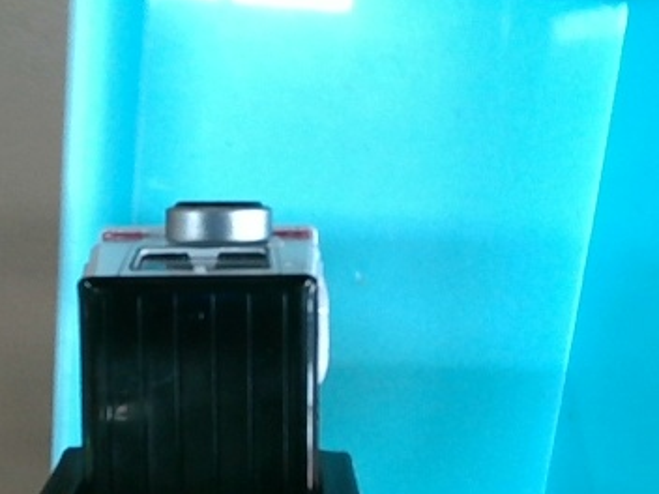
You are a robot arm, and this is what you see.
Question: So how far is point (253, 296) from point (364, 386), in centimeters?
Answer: Looks like 24.1 centimeters.

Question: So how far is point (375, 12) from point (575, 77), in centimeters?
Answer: Looks like 9.9 centimeters.

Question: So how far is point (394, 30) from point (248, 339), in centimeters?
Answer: Looks like 23.5 centimeters.

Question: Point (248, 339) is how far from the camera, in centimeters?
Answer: I'd estimate 13.2 centimeters.

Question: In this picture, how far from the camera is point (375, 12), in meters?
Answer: Roughly 0.329 meters from the viewpoint.

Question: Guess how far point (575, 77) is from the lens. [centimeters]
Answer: Point (575, 77) sits about 34.7 centimeters away.

